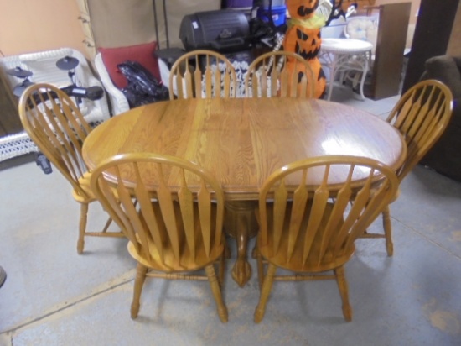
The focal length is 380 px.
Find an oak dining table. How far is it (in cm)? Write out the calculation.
Position in the image: (244, 145)
Endpoints: (83, 145), (405, 145)
Size in the image = 405 - 83 = 322 px
Real size: about 157.8 cm
Distance = focal length * real size / size in the image = 380 * 157.8 / 322 = 186.2 cm
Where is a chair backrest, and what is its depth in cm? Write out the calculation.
Position in the image: (322, 209)
Endpoints: (258, 246), (389, 169)
Size in the image = sqrt((389 - 258)^2 + (246 - 169)^2) = 152 px
Real size: about 61.3 cm
Distance = focal length * real size / size in the image = 380 * 61.3 / 152 = 153.2 cm
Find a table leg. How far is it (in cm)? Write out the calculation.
Position in the image: (241, 234)
Endpoints: (240, 201), (241, 286)
Size in the image = sqrt((241 - 240)^2 + (286 - 201)^2) = 85 px
Real size: about 47.4 cm
Distance = focal length * real size / size in the image = 380 * 47.4 / 85 = 211.9 cm
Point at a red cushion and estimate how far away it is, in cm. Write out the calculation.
Position in the image: (129, 55)
Endpoints: (104, 64), (154, 56)
Size in the image = sqrt((154 - 104)^2 + (64 - 56)^2) = 51 px
Real size: about 43.5 cm
Distance = focal length * real size / size in the image = 380 * 43.5 / 51 = 324.1 cm
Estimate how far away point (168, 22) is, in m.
3.46
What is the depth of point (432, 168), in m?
2.93
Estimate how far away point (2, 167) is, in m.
3.16
